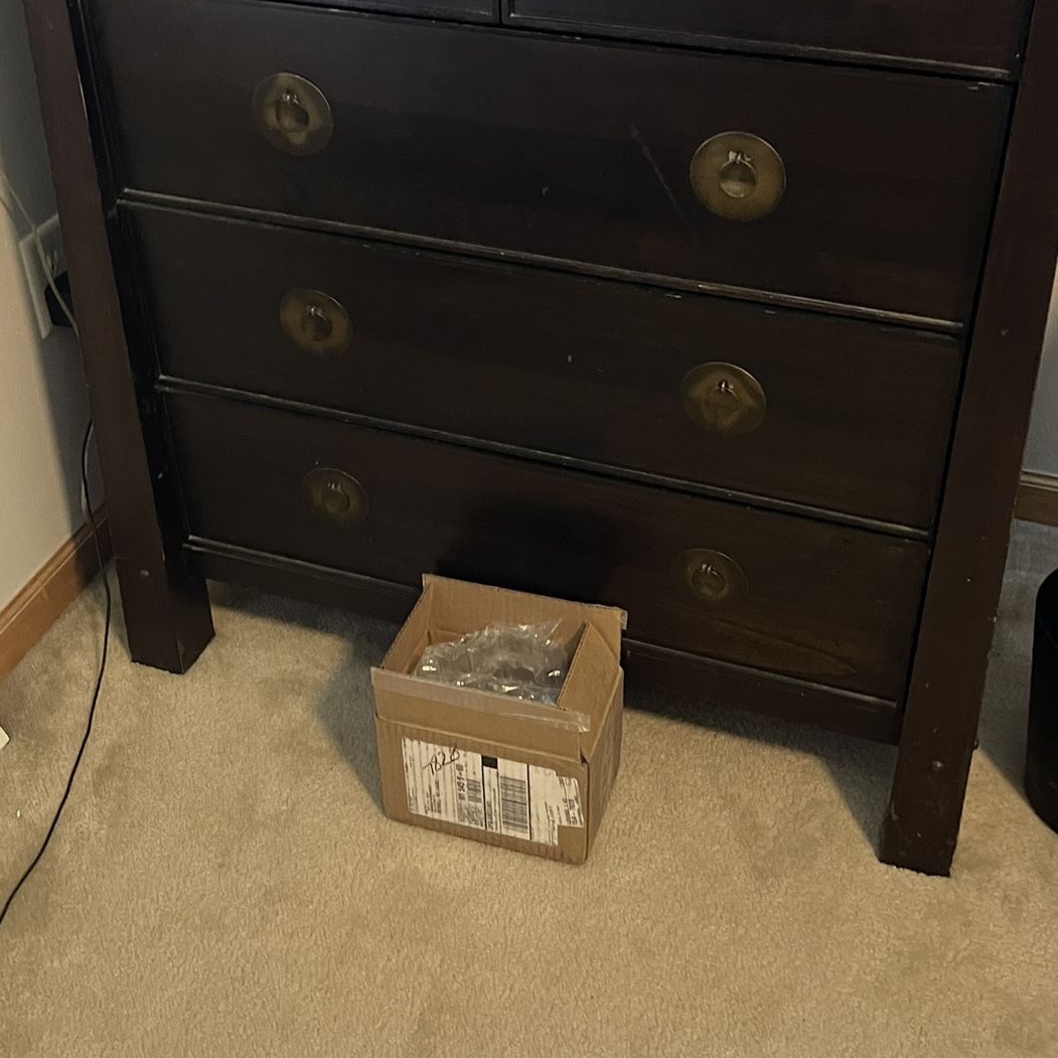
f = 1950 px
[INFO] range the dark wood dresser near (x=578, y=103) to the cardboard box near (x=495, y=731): 0.6 meters.
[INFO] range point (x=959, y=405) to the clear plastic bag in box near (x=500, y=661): 0.5 meters.
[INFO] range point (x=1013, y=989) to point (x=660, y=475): 0.5 meters.
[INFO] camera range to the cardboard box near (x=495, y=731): 1.7 meters.
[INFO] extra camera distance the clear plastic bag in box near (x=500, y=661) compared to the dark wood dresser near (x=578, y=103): 0.3 meters.
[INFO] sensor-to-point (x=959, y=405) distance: 1.6 meters.
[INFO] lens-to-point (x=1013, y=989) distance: 1.7 meters.
